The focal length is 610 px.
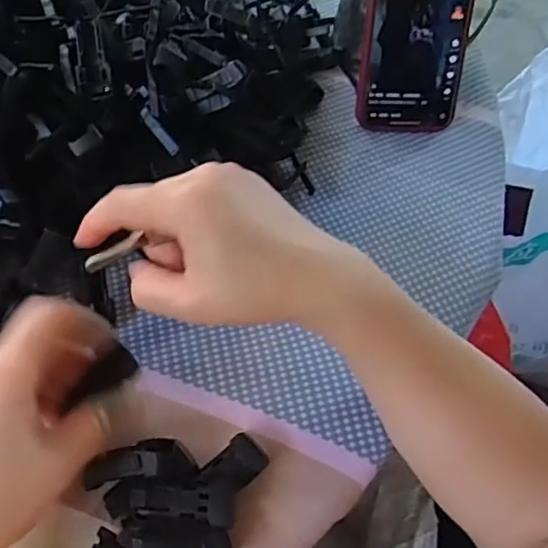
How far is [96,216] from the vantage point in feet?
0.95

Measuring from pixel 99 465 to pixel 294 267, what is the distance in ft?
0.45

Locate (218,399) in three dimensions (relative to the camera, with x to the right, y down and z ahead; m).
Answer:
(-0.031, 0.068, 0.333)

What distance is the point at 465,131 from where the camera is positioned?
503mm

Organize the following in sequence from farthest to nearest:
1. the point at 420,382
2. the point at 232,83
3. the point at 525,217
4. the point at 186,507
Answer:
the point at 525,217 → the point at 232,83 → the point at 420,382 → the point at 186,507

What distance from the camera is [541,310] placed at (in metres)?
1.12

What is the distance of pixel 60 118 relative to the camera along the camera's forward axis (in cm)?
33.7

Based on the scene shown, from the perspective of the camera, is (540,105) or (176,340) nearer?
(176,340)

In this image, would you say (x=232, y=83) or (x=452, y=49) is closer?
(x=232, y=83)

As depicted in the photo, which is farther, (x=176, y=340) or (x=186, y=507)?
(x=176, y=340)

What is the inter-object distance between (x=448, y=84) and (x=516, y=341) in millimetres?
852

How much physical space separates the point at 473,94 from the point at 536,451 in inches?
12.72

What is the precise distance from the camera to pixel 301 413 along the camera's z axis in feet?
1.10

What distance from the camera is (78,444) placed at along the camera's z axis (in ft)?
0.82

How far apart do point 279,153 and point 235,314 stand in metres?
0.18

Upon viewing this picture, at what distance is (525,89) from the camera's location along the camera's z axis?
93.7 centimetres

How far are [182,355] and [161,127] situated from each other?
13.6 centimetres

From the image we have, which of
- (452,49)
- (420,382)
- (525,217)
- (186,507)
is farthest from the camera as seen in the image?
(525,217)

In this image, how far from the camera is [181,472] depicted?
0.29m

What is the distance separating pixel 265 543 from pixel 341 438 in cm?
6.9

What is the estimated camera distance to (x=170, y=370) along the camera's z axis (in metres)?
0.34

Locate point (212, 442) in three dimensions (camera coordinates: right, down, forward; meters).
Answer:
(-0.033, 0.090, 0.326)

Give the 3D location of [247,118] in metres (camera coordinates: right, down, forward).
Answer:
(-0.019, -0.107, 0.415)
